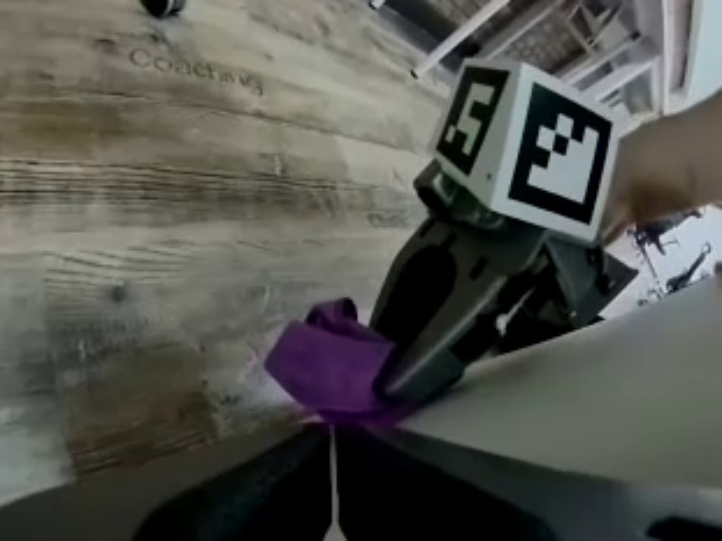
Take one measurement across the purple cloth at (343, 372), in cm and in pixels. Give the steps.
Actual span ≈ 6.1 cm
Edges: (309, 407), (380, 337)
Apparent span = sqrt((380 - 309)^2 + (407 - 337)^2) = 100 px
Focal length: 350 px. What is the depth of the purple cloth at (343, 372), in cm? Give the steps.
Depth = focal length * actual span / apparent span = 350 * 6.1 / 100 = 21.4 cm
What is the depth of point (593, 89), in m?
1.191
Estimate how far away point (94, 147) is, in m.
0.318
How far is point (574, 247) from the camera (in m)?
0.147
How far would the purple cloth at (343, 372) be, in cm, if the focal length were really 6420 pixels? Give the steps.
Depth = focal length * actual span / apparent span = 6420 * 6.1 / 100 = 391.6 cm
